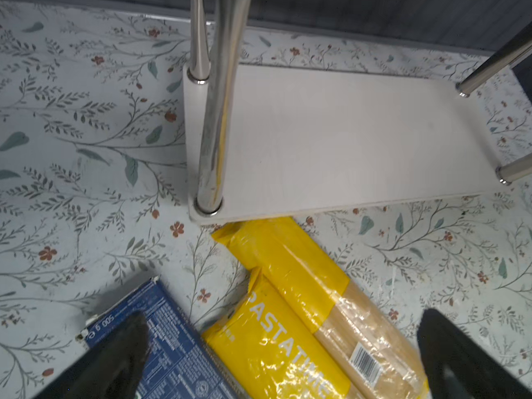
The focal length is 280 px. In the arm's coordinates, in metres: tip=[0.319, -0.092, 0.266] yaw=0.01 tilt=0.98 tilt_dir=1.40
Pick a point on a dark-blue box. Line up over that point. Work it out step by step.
Dark-blue box: pixel (183, 383)
Where the gripper would land: (223, 325)
Offset right in the image ≈ -0.032 m
Offset up in the image ≈ -0.045 m
Image right, in the arm's axes = (cos(yaw), sin(yaw)) = (cos(0.01), sin(0.01)) = (1.000, 0.010)
Image up, in the arm's axes = (-sin(yaw), cos(yaw)) = (-0.010, 1.000)
Move = offset right × image right + offset up × image up = -0.032 × (1.000, 0.010) + (-0.045) × (-0.010, 1.000) = (-0.032, -0.045) m
Target = tip + move = (0.319, -0.092) + (-0.032, -0.045) = (0.287, -0.137) m
Length of the move = √((-0.032)² + (-0.045)²) = 0.055 m
Lined up to begin with (within 0.02 m)? 0.055 ≥ 0.02, so no
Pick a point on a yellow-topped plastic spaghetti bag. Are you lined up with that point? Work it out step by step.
Yellow-topped plastic spaghetti bag: pixel (371, 350)
Where the gripper would land: (223, 325)
Offset right in the image ≈ 0.172 m
Offset up in the image ≈ -0.026 m
Image right, in the arm's axes = (cos(yaw), sin(yaw)) = (cos(0.01), sin(0.01)) = (1.000, 0.010)
Image up, in the arm's axes = (-sin(yaw), cos(yaw)) = (-0.010, 1.000)
Move = offset right × image right + offset up × image up = 0.172 × (1.000, 0.010) + (-0.026) × (-0.010, 1.000) = (0.172, -0.024) m
Target = tip + move = (0.319, -0.092) + (0.172, -0.024) = (0.491, -0.116) m
Length of the move = √(0.172² + (-0.024)²) = 0.174 m
Lined up (within 0.02 m)? 0.174 ≥ 0.02, so no
